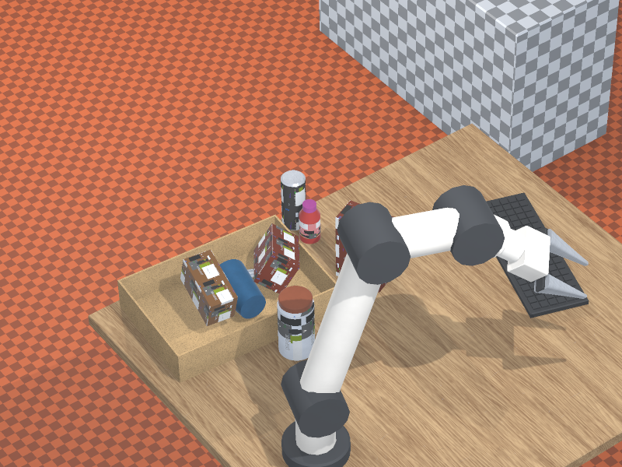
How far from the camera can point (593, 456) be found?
4355mm

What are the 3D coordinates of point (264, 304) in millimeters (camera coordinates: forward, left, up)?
(4591, 96, -147)

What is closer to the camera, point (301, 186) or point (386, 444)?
point (386, 444)

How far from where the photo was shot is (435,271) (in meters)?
4.713

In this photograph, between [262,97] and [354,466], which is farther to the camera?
[262,97]

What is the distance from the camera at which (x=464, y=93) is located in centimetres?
588.0

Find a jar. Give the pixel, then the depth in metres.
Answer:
(295, 322), 4.443 metres

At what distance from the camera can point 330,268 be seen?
4.725 metres

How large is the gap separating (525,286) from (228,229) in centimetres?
131.9

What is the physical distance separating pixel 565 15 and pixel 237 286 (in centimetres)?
147.9

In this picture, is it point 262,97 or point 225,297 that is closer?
point 225,297

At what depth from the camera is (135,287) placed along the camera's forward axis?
4.635m

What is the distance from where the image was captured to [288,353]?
177.54 inches

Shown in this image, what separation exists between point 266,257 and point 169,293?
0.758 feet

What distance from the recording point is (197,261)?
454.4cm

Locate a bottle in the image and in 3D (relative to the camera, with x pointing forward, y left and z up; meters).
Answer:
(309, 222), at (4.740, 0.002, 0.022)

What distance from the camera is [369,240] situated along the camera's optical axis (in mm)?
3953

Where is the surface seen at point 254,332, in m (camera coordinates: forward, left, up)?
(4.517, 0.115, -0.201)

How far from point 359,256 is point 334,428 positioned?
1.415 ft
